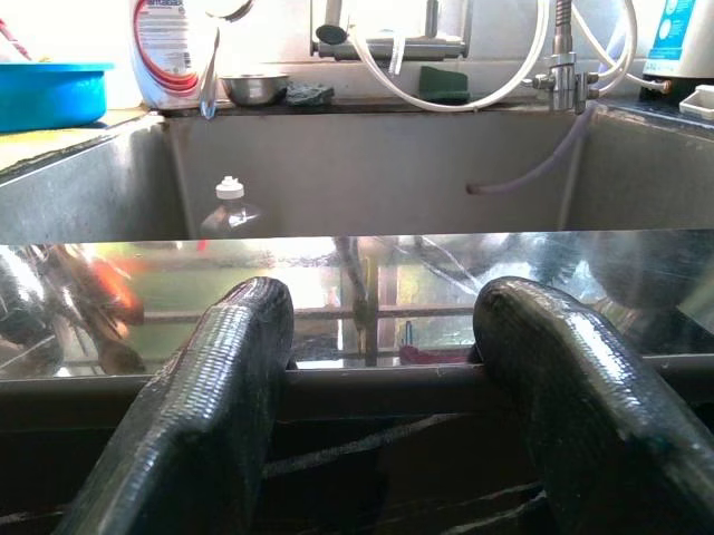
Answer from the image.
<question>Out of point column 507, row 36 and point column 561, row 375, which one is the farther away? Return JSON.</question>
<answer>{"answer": "point column 507, row 36"}</answer>
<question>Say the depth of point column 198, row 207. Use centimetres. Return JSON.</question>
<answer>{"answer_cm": 59.3}</answer>
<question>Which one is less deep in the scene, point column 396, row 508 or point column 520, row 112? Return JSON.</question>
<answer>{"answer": "point column 396, row 508"}</answer>
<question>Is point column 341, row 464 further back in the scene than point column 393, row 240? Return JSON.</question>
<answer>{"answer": false}</answer>
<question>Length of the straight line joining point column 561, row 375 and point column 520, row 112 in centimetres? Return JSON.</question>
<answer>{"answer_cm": 55.5}</answer>
